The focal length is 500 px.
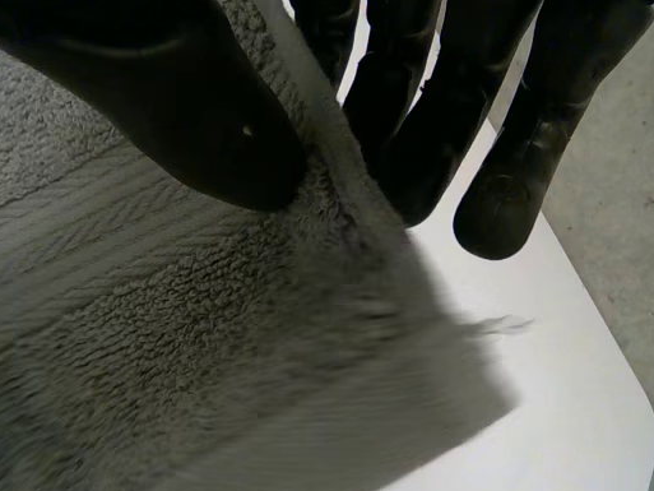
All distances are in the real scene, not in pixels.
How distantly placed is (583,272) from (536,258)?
0.102 m

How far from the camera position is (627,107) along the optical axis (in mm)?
533

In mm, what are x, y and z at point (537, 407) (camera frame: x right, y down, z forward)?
(173, 133, 404)

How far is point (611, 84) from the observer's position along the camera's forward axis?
540mm

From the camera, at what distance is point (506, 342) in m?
0.416

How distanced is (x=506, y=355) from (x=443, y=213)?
0.438 feet

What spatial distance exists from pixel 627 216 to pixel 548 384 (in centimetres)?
24.4

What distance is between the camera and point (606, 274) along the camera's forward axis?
581mm

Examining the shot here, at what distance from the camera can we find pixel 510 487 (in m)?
0.338

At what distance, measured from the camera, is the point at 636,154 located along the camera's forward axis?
53.7 cm

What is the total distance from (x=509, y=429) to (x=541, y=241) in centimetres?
27.1

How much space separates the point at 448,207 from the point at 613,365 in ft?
0.929

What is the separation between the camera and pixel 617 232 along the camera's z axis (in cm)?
56.4

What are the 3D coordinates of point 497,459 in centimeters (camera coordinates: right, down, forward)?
(11.9, 14.9, 34.1)

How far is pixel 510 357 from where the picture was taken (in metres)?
0.410

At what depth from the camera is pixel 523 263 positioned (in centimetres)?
51.1

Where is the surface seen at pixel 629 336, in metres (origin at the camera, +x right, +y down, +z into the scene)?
(0.355, 0.106, 0.578)
